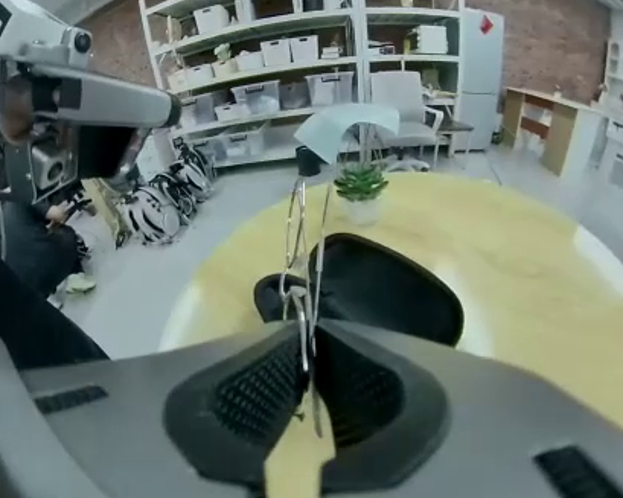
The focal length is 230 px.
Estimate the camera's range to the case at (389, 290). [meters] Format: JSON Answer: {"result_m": 0.22}
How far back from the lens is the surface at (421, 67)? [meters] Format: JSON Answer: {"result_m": 1.71}
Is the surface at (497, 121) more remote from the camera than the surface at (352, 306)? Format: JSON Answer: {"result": true}
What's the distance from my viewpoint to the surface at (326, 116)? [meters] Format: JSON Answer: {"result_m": 1.27}
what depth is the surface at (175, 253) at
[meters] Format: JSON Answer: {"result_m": 1.48}
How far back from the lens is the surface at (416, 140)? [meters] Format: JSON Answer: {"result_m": 1.55}
